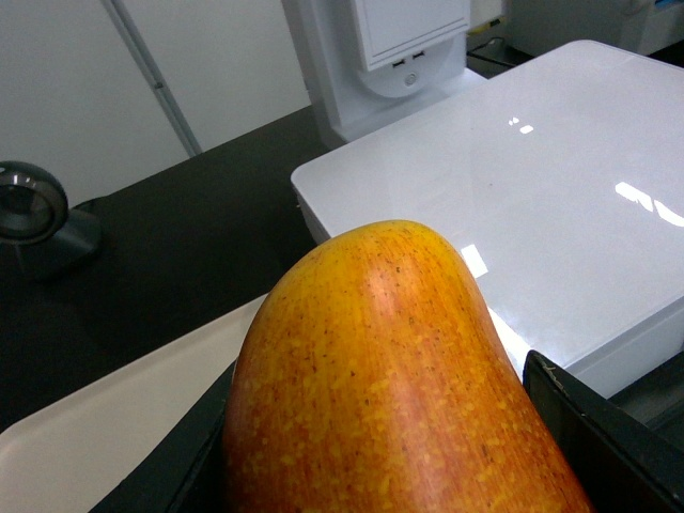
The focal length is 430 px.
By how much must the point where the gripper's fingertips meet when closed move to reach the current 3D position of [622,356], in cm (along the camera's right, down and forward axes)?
(14.4, 3.0, 14.1)

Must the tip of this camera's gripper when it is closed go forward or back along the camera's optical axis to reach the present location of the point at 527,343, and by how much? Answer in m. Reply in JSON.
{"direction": "forward", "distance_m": 0.135}

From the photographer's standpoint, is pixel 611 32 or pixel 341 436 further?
pixel 611 32

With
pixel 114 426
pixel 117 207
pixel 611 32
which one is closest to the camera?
pixel 114 426

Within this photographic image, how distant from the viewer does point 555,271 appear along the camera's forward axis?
26.3cm

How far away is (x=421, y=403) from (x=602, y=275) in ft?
0.780

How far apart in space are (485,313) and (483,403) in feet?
0.074

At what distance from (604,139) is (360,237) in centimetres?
33.9

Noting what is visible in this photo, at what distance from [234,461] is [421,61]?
474 mm

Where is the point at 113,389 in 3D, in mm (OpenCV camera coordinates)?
(-219, 115, 388)

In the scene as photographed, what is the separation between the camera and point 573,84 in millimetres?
410

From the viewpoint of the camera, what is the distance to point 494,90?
43.6 cm

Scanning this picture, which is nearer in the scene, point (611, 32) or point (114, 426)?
point (114, 426)

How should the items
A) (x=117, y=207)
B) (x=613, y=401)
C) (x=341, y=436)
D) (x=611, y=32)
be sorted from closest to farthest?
1. (x=341, y=436)
2. (x=613, y=401)
3. (x=611, y=32)
4. (x=117, y=207)

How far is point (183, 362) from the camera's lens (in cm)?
39.0

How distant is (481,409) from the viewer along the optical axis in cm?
6.4

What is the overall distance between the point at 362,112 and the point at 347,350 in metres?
0.454

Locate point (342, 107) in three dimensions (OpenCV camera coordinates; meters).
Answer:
(-0.012, -0.172, 0.468)

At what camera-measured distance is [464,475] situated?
2.29 inches

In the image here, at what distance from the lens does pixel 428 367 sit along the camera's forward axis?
6.6 centimetres

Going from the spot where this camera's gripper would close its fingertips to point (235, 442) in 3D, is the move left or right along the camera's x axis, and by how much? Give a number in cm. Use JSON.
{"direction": "left", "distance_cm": 2.8}

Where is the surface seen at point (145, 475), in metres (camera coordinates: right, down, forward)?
(-0.031, 0.031, 0.063)

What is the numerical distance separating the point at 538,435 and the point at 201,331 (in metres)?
0.377

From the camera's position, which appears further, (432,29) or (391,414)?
(432,29)

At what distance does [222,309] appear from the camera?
42.7cm

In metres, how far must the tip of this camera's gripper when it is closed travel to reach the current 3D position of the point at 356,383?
0.037

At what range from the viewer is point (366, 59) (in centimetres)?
40.9
